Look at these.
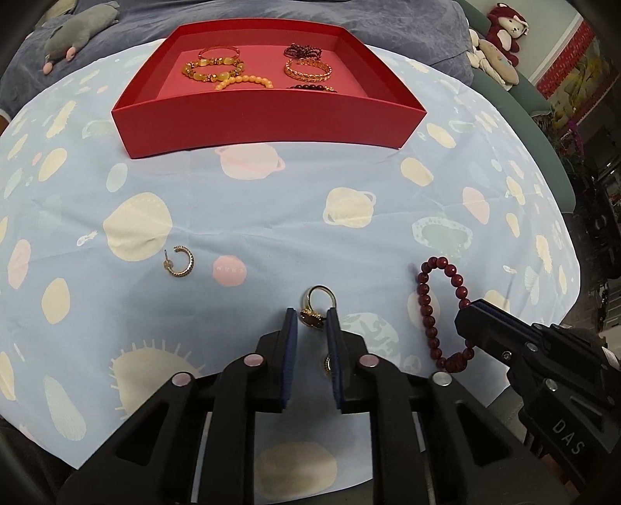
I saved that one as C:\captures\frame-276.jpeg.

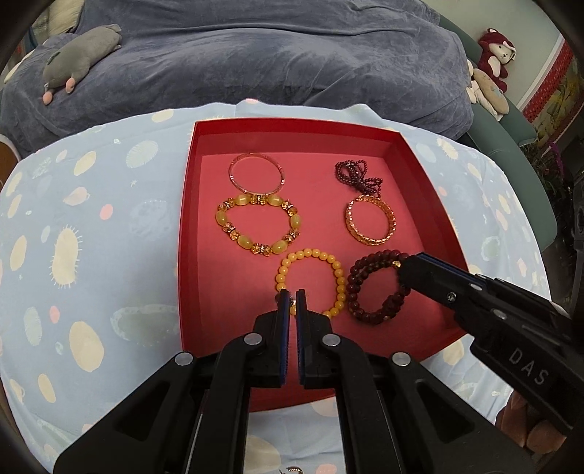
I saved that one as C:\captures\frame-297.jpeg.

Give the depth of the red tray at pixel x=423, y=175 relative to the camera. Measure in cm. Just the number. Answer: 21.4
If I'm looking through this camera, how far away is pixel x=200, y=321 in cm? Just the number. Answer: 15.5
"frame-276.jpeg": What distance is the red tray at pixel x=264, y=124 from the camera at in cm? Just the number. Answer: 15.0
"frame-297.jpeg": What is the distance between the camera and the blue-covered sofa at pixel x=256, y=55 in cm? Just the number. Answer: 52.0
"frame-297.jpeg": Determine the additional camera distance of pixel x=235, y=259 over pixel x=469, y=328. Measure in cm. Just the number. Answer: 11.6
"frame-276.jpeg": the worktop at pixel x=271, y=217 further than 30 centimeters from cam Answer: No.
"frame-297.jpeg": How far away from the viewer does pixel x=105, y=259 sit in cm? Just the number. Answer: 15.6
